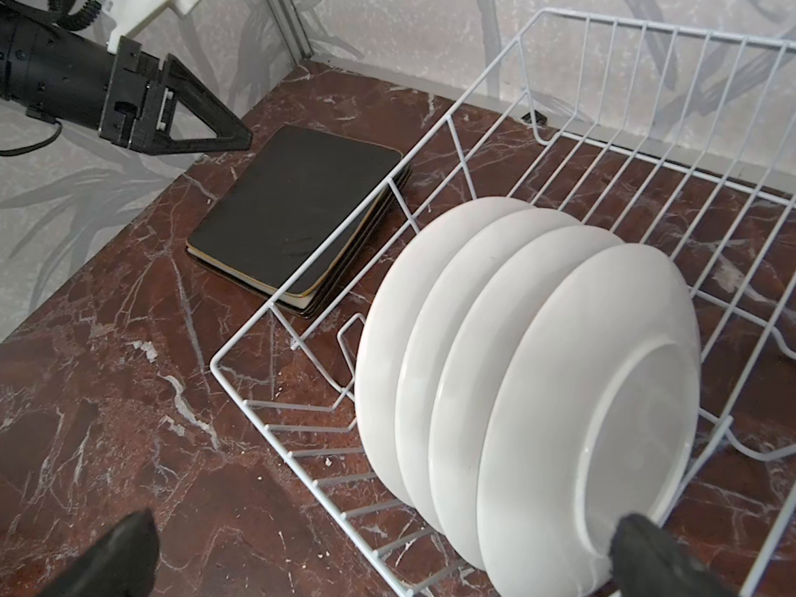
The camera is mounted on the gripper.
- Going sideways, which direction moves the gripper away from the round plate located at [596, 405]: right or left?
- Left.
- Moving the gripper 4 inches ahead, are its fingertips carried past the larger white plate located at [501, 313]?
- No.
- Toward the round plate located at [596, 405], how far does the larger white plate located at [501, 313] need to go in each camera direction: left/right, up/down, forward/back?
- Right by 1.7 inches; down by 1.5 inches; back by 0.3 inches.
